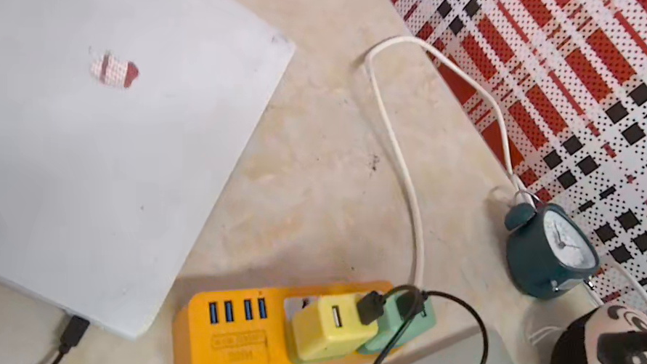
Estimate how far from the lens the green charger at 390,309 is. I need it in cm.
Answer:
Approximately 30.3 centimetres
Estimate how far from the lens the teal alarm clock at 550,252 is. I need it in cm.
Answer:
Approximately 48.6 centimetres
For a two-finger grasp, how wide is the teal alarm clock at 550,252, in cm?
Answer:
Approximately 8.7 centimetres
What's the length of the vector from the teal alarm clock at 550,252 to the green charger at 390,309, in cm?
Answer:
Approximately 24.5 centimetres
